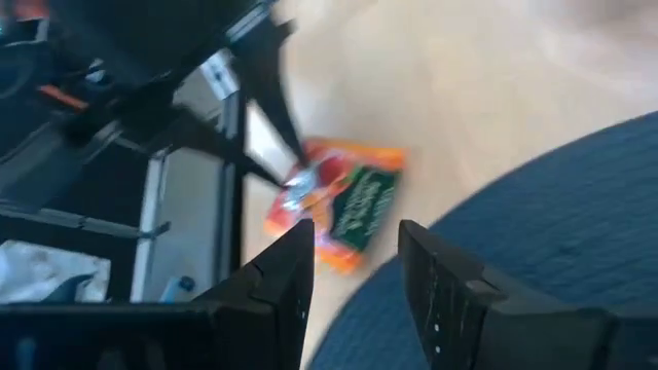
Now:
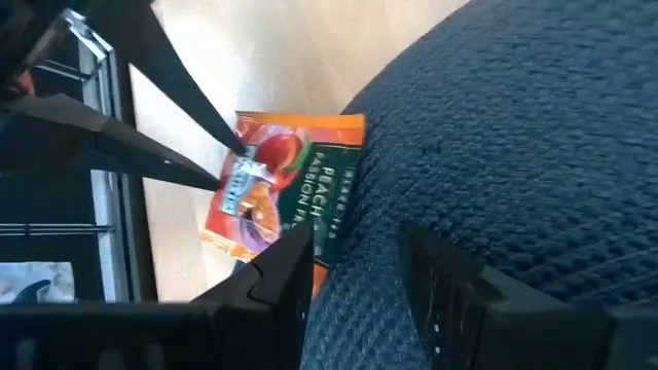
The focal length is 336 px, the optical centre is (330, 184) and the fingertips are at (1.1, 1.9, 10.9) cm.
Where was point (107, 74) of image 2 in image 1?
[227, 108]
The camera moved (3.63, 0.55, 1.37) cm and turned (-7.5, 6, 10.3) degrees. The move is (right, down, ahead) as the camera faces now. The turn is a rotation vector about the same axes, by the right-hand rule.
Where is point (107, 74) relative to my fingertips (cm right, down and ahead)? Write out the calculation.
Match in image 1: (227, 108)
Lens distortion: small
With the camera's turn undone = (227, 108) rotated by (7.5, -6, -10.3) degrees = (165, 81)
Disparity in x = 165 - 107 = 58 px
Pixels from centre = 165 - 330 = -165 px
Depth = (focal length * move right - pixels from centre * move ahead) / disparity = (336 * 3.63 - (-165) * 1.37) / 58 = (1219.68 - (-226.05)) / 58 = 1445.73 / 58 = 24.9 cm
Right of the camera ≈ -16.7 cm
Down from the camera ≈ -8.3 cm
From the fingertips = (right, down, depth) - fingertips = (-16.7, -8.3, 24.9) - (1.1, 1.9, 10.9) = (-17.8, -10.2, 14.0) cm
Between the fingers? no
